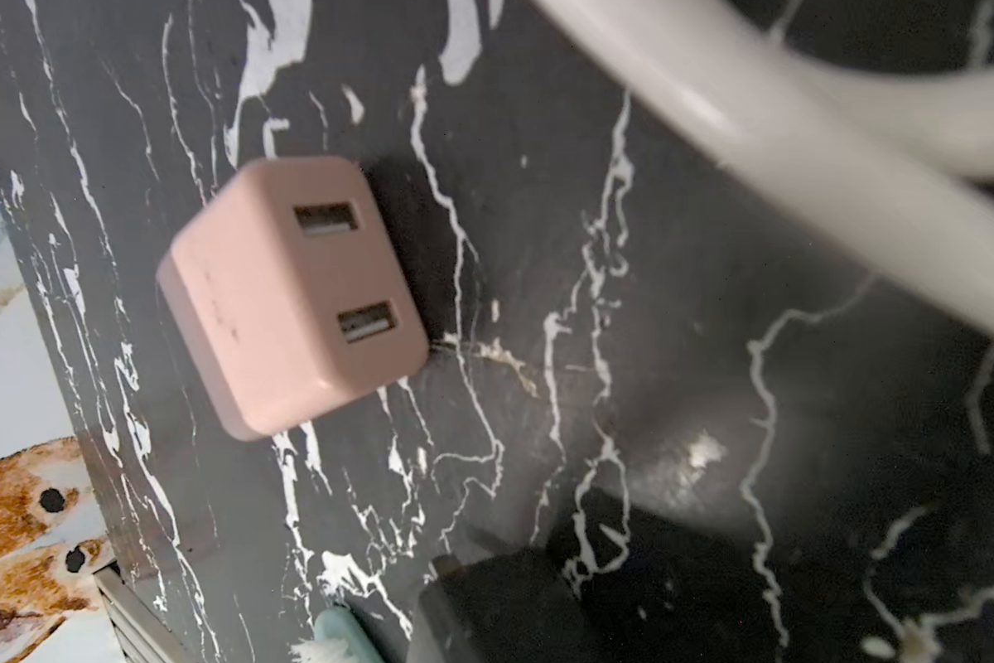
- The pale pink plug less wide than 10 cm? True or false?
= true
